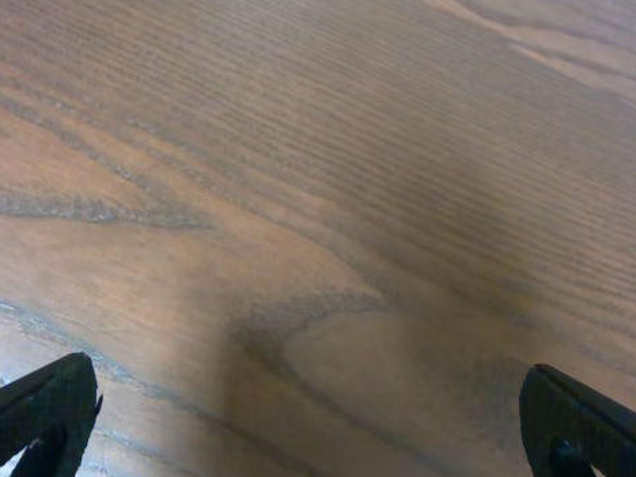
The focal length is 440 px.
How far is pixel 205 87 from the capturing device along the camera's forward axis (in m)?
0.20

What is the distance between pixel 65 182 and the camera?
0.17 metres

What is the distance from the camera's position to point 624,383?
0.20m

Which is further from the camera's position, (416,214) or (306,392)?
(416,214)

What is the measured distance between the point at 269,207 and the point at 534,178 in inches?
5.59

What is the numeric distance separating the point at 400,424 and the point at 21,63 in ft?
0.71

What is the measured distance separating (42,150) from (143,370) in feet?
0.32

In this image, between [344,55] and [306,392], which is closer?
[306,392]

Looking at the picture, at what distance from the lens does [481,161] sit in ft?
0.75

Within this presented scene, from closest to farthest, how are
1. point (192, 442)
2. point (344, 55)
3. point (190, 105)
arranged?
point (192, 442), point (190, 105), point (344, 55)

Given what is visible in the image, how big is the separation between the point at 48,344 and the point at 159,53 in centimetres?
13.5

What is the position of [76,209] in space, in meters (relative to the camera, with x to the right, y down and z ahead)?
(-0.094, -0.011, 0.168)

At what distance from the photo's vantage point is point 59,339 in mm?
152

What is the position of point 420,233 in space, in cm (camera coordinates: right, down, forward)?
(4.7, -0.3, 20.3)

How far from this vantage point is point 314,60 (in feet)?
0.73

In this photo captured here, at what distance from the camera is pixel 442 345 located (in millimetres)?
187

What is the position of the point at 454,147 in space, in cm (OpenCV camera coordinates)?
(7.0, -4.7, 22.6)

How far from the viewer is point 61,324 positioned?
0.15m

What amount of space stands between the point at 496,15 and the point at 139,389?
11.15 inches

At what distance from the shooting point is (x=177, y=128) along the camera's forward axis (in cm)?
19.1

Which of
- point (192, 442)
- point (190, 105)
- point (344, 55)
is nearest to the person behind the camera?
point (192, 442)

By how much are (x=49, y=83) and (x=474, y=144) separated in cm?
20.2

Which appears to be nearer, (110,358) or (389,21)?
(110,358)
